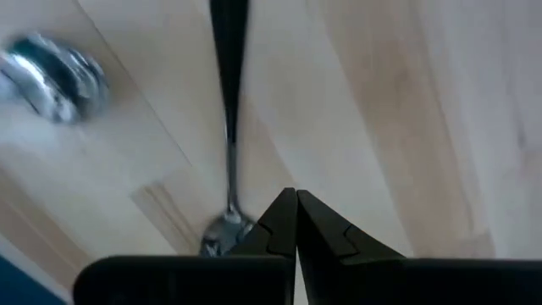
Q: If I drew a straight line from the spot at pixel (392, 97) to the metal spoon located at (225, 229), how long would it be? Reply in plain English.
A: A string stretched from the spot at pixel (392, 97) to the metal spoon located at (225, 229) would measure 11.0 centimeters.
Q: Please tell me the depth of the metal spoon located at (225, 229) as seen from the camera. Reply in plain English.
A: Looking through the camera, the metal spoon located at (225, 229) is about 15.3 centimeters away.
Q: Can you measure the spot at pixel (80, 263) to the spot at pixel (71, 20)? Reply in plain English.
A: In the real scene, the spot at pixel (80, 263) and the spot at pixel (71, 20) are separated by 15.0 centimeters, point to point.
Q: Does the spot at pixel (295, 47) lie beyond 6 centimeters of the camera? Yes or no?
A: Yes
